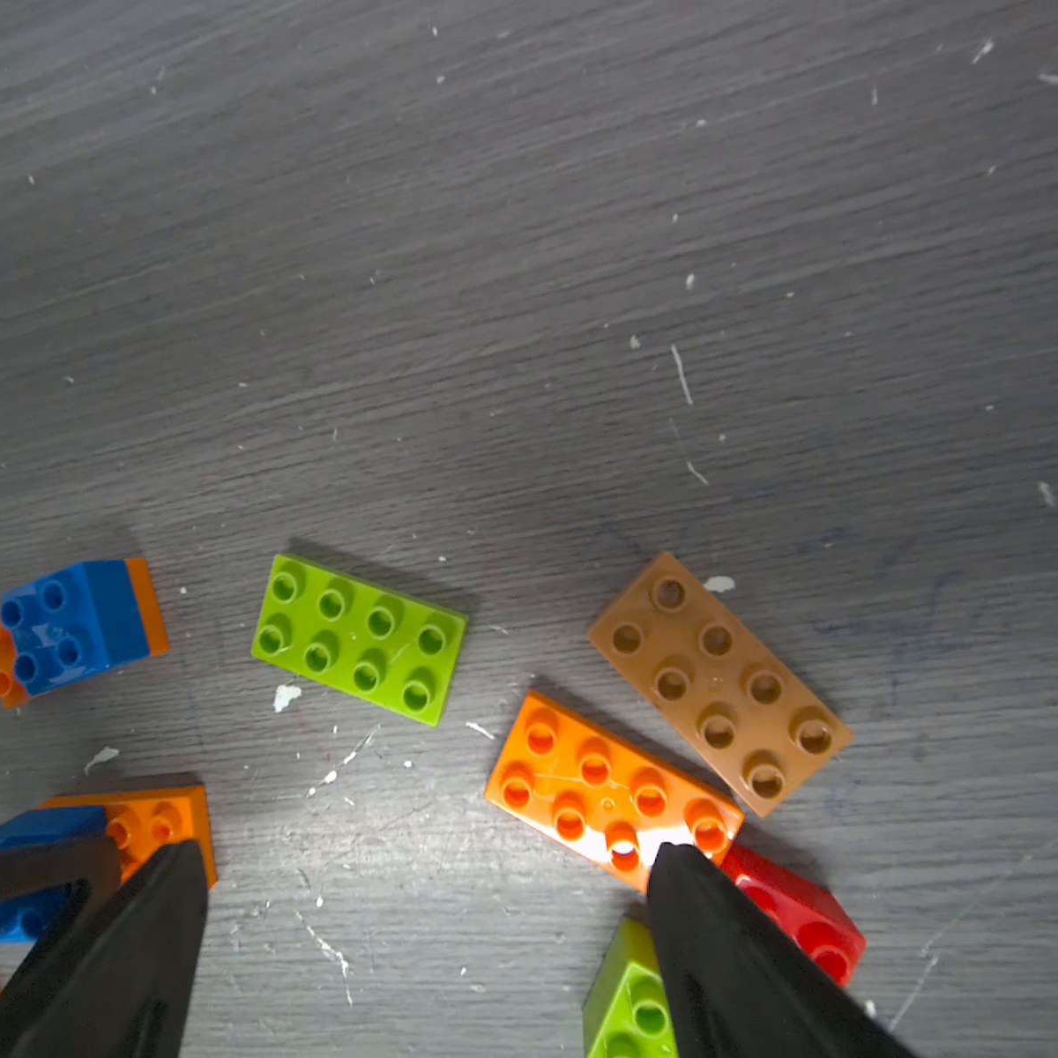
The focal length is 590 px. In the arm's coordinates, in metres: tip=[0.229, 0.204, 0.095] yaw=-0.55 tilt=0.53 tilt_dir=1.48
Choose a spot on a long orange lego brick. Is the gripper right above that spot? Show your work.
Long orange lego brick: pixel (718, 685)
Spot straight below the gripper: (517, 723)
Offset right in the image ≈ 0.053 m
Offset up in the image ≈ 0.013 m
Image right, in the arm's axes = (cos(yaw), sin(yaw)) = (cos(-0.55), sin(-0.55)) = (0.853, -0.523)
Image up, in the arm's axes = (-sin(yaw), cos(yaw)) = (0.523, 0.853)
Move = offset right · image right + offset up · image up = 0.053 · (0.853, -0.523) + 0.013 · (0.523, 0.853) = (0.052, -0.017) m
Goal = tip + move = (0.229, 0.204) + (0.052, -0.017) = (0.281, 0.187) m
Length of the move = √(0.052² + (-0.017)²) = 0.055 m
Lined up (within 0.02 m)? 0.055 ≥ 0.02, so no
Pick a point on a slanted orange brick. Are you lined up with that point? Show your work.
Slanted orange brick: pixel (571, 780)
Spot straight below the gripper: (517, 723)
Offset right in the image ≈ 0.016 m
Offset up in the image ≈ -0.014 m
Image right, in the arm's axes = (cos(yaw), sin(yaw)) = (cos(-0.55), sin(-0.55)) = (0.853, -0.523)
Image up, in the arm's axes = (-sin(yaw), cos(yaw)) = (0.523, 0.853)
Move = offset right · image right + offset up · image up = 0.016 · (0.853, -0.523) + (-0.014) · (0.523, 0.853) = (0.006, -0.020) m
Goal = tip + move = (0.229, 0.204) + (0.006, -0.020) = (0.235, 0.184) m
Length of the move = √(0.006² + (-0.020)²) = 0.021 m
Lined up (within 0.02 m)? 0.021 ≥ 0.02, so no
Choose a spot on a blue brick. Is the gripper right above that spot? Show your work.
Blue brick: pixel (72, 622)
Spot straight below the gripper: (517, 723)
Offset right in the image ≈ -0.131 m
Offset up in the image ≈ 0.024 m
Image right, in the arm's axes = (cos(yaw), sin(yaw)) = (cos(-0.55), sin(-0.55)) = (0.853, -0.523)
Image up, in the arm's axes = (-sin(yaw), cos(yaw)) = (0.523, 0.853)
Move = offset right · image right + offset up · image up = -0.131 · (0.853, -0.523) + 0.024 · (0.523, 0.853) = (-0.099, 0.089) m
Goal = tip + move = (0.229, 0.204) + (-0.099, 0.089) = (0.130, 0.293) m
Length of the move = √((-0.099)² + 0.089²) = 0.133 m
Lined up (within 0.02 m)? 0.133 ≥ 0.02, so no
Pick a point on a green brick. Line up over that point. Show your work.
Green brick: pixel (348, 633)
Spot straight below the gripper: (517, 723)
Offset right in the image ≈ -0.050 m
Offset up in the image ≈ 0.022 m
Image right, in the arm's axes = (cos(yaw), sin(yaw)) = (cos(-0.55), sin(-0.55)) = (0.853, -0.523)
Image up, in the arm's axes = (-sin(yaw), cos(yaw)) = (0.523, 0.853)
Move = offset right · image right + offset up · image up = -0.050 · (0.853, -0.523) + 0.022 · (0.523, 0.853) = (-0.031, 0.045) m
Goal = tip + move = (0.229, 0.204) + (-0.031, 0.045) = (0.198, 0.249) m
Length of the move = √((-0.031)² + 0.045²) = 0.055 m
Lined up to begin with (within 0.02 m)? 0.055 ≥ 0.02, so no
